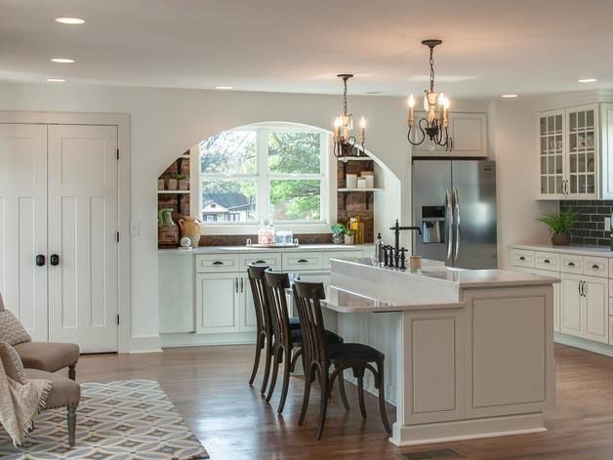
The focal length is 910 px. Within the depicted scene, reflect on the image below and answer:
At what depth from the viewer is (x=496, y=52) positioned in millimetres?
6176

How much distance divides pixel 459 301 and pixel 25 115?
4.74 m

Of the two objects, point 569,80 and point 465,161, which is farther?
point 465,161

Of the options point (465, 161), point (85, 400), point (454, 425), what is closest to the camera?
point (454, 425)

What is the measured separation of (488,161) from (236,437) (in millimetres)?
4911

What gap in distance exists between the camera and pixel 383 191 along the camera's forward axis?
9.46m

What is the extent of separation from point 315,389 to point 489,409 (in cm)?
176

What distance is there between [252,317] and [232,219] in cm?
116

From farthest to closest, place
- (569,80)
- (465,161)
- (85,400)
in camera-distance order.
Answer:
(465,161) → (569,80) → (85,400)

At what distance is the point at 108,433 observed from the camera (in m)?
5.52

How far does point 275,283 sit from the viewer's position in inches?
233

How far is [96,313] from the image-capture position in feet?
27.4

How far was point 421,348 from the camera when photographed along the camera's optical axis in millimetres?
5104

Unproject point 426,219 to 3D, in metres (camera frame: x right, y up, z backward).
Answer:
(1.20, 0.11, -9.11)

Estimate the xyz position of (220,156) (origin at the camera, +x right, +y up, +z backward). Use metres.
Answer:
(-0.88, 0.75, -9.39)

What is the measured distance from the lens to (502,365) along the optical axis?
5275 mm

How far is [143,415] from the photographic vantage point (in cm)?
594

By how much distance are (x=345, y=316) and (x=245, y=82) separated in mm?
2318

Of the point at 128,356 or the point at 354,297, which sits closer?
the point at 354,297

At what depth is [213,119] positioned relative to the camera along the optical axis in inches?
339

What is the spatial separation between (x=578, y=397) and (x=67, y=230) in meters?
4.65

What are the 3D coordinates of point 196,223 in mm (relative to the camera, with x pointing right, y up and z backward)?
(-1057, 66, -8932)

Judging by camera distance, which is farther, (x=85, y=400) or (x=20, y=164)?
(x=20, y=164)
